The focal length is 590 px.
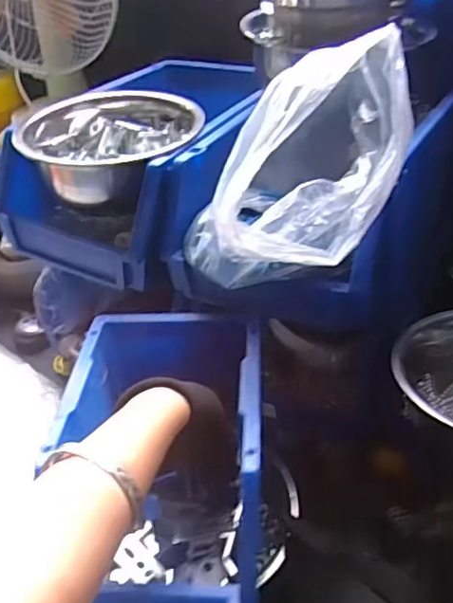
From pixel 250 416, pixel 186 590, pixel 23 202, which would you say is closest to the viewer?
pixel 186 590

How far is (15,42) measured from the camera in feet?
3.350

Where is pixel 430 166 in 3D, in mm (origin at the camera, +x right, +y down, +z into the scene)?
(230, -151, 678)

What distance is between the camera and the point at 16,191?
0.609 meters

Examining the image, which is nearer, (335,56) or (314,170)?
(335,56)

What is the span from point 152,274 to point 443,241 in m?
0.352

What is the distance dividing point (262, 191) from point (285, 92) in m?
0.151

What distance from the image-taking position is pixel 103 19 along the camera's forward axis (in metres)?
0.870

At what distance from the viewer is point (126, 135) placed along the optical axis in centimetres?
65.7

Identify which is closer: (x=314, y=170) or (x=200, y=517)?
(x=200, y=517)

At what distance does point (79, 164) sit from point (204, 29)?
1.375 feet

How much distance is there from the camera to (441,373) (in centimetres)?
56.6

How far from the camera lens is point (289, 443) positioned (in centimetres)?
62.3

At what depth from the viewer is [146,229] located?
0.552m

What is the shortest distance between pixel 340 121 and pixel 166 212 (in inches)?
6.84

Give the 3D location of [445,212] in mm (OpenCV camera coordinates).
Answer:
(253, -102, 694)

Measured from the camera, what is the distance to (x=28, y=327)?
815 millimetres

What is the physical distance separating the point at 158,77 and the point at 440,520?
63.9 cm

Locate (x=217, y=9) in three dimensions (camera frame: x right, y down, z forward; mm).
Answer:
(-13, -418, 872)

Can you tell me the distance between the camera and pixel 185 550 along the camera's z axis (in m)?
0.440

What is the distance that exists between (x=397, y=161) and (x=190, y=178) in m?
0.199

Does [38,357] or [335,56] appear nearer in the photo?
[335,56]

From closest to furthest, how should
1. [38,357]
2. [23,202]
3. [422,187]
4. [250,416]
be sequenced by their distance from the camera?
1. [250,416]
2. [23,202]
3. [422,187]
4. [38,357]
